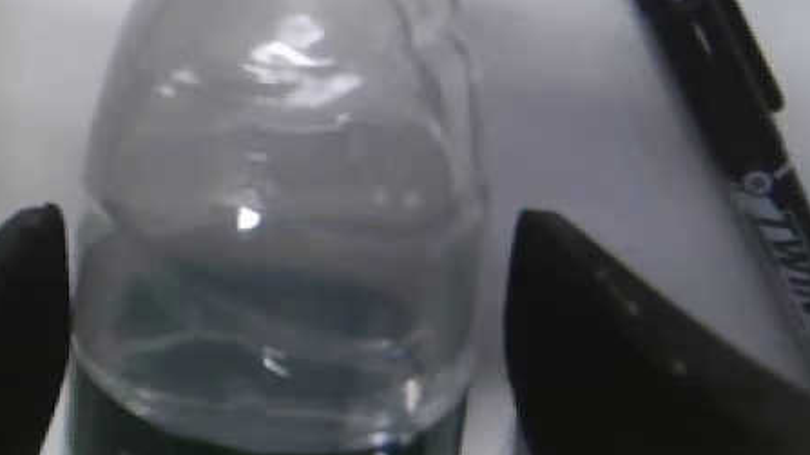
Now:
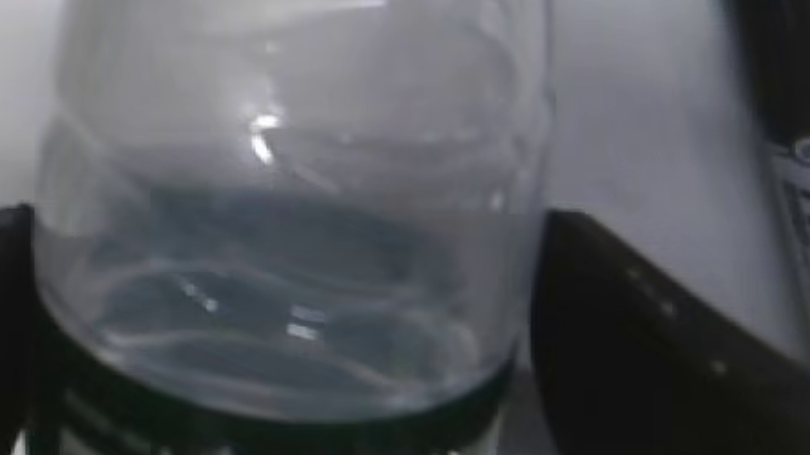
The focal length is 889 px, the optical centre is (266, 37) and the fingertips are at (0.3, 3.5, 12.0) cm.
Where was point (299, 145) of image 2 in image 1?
[287, 232]
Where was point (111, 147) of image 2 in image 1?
[136, 235]
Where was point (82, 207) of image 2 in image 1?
[111, 282]
